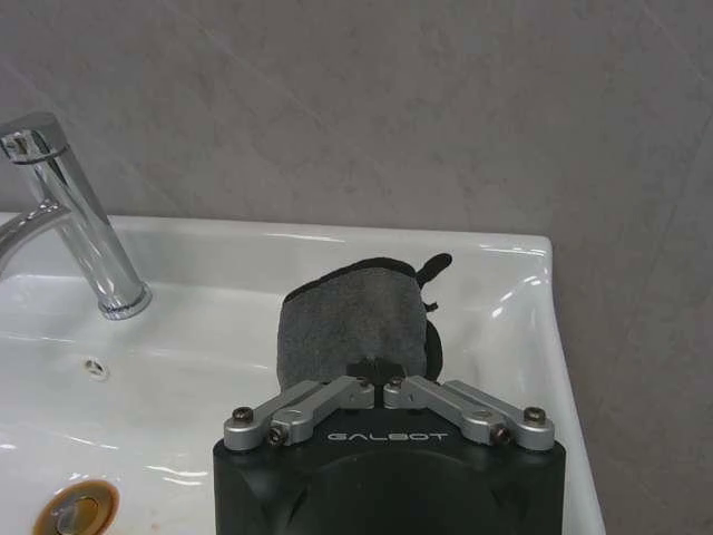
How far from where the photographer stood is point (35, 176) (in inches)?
13.53

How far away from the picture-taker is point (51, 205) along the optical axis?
358 mm

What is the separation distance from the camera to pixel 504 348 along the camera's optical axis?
345mm

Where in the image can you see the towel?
(351, 327)

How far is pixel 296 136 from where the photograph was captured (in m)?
0.377

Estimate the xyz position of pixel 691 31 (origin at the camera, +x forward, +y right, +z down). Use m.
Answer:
(0.278, 0.219, -0.154)

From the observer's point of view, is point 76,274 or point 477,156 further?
point 76,274

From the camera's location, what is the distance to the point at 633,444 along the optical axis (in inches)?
19.49

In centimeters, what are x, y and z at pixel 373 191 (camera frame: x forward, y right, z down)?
(39.1, 2.1, -7.1)

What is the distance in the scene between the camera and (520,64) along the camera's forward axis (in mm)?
309

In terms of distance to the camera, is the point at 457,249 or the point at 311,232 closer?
the point at 457,249

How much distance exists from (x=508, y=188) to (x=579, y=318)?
0.156 meters

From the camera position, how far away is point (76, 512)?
405mm

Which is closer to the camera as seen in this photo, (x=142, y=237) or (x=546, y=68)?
(x=546, y=68)

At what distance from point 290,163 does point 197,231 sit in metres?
0.121

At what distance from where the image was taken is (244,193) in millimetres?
422

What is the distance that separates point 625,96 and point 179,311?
0.424m

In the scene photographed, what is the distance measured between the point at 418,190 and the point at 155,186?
0.265m
